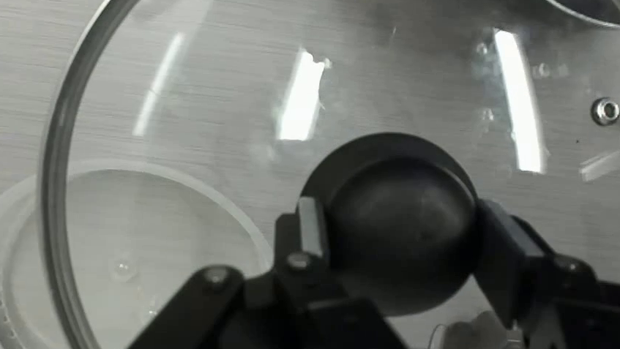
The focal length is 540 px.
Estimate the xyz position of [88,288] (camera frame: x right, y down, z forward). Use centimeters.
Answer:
(-18.6, 9.6, 44.7)

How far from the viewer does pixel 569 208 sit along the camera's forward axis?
18.06 inches

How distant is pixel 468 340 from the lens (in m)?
0.48

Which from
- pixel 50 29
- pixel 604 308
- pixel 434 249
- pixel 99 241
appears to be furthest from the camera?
pixel 99 241

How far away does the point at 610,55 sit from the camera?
0.42 meters

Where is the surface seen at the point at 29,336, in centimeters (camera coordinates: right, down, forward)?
(-24.3, 14.1, 46.0)

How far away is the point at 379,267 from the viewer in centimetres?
15.5

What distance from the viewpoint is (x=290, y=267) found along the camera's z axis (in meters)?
0.12

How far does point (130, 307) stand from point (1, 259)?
112 millimetres

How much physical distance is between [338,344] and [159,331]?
0.03m

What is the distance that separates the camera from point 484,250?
158 mm

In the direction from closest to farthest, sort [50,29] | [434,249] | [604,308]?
1. [604,308]
2. [434,249]
3. [50,29]

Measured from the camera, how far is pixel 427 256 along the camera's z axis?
0.508ft

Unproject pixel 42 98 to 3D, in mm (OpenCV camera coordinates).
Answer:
(-209, -60, 415)

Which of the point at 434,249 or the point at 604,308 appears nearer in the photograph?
the point at 604,308

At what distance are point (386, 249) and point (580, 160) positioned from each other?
35.8 centimetres

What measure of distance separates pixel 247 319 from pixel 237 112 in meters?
0.32

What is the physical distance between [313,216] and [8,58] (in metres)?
0.36

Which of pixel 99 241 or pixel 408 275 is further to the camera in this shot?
pixel 99 241

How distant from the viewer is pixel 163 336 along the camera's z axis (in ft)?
0.32

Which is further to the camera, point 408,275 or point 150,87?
point 150,87

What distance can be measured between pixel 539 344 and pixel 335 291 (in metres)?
0.04

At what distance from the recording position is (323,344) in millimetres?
93
